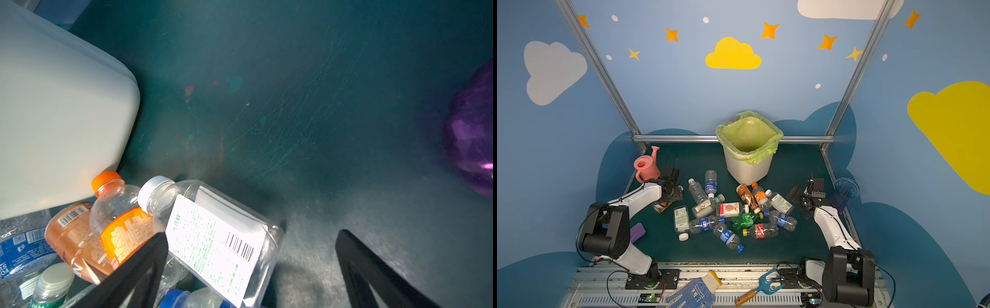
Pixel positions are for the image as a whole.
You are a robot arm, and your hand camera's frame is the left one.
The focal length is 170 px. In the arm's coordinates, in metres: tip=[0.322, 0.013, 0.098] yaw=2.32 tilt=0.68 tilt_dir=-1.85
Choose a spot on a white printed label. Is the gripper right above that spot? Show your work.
White printed label: at (219, 240)
Going straight down, the gripper lands at: (277, 203)
Gap right in the picture ≈ -0.044 m
Gap up in the picture ≈ -0.024 m
Picture right, in the arm's axes = (cos(yaw), sin(yaw)) = (cos(2.32), sin(2.32)) = (-0.681, 0.732)
Picture up, in the arm's axes = (-sin(yaw), cos(yaw)) = (-0.732, -0.681)
Move = gap right × picture right + gap up × picture up = -0.044 × (-0.681, 0.732) + (-0.024) × (-0.732, -0.681) = (0.048, -0.016) m
Target = tip + move = (0.322, 0.013) + (0.048, -0.016) = (0.370, -0.003) m
Distance to move = √(0.048² + (-0.016)²) = 0.051 m
Lined up (within 0.02 m)? 0.051 ≥ 0.02, so no
